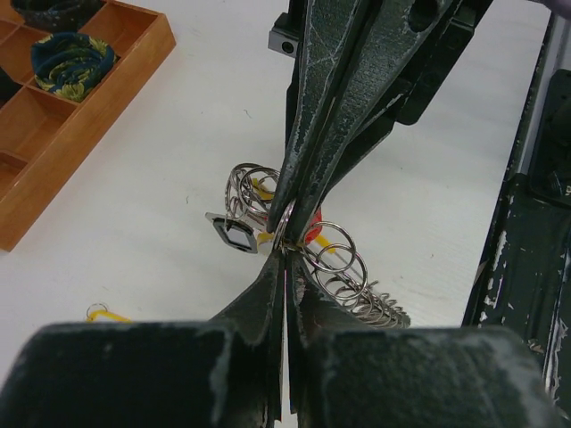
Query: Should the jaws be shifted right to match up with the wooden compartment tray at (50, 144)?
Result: No
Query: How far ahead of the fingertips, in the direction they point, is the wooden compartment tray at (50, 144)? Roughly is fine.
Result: 21 centimeters
